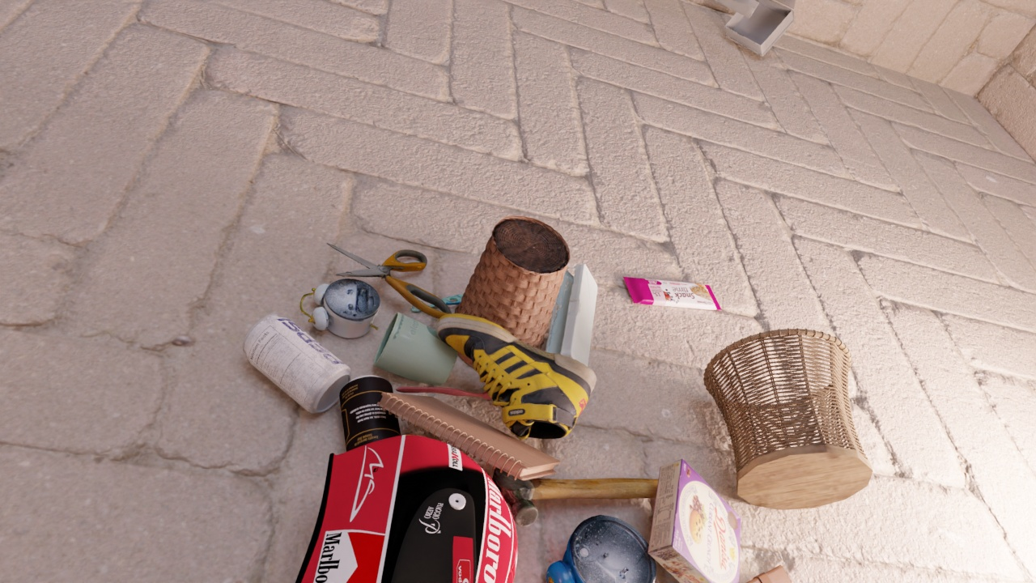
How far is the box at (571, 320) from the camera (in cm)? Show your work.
Edge pixels: (580, 263), (568, 356)
Real size ≈ 15.4 cm
Size in the image = sqrt((580 - 568)^2 + (356 - 263)^2) = 94 px
Focal length ≈ 740 px
Distance = focal length * real size / size in the image = 740 * 15.4 / 94 = 121.2 cm
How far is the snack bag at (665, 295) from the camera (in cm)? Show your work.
Edge pixels: (627, 289), (716, 297)
Real size ≈ 17.0 cm
Size in the image = sqrt((716 - 627)^2 + (297 - 289)^2) = 89 px
Distance = focal length * real size / size in the image = 740 * 17.0 / 89 = 141.3 cm
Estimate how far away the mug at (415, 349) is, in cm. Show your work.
Edge pixels: (383, 337), (453, 368)
Real size ≈ 11.2 cm
Size in the image = sqrt((453 - 383)^2 + (368 - 337)^2) = 77 px
Distance = focal length * real size / size in the image = 740 * 11.2 / 77 = 107.6 cm
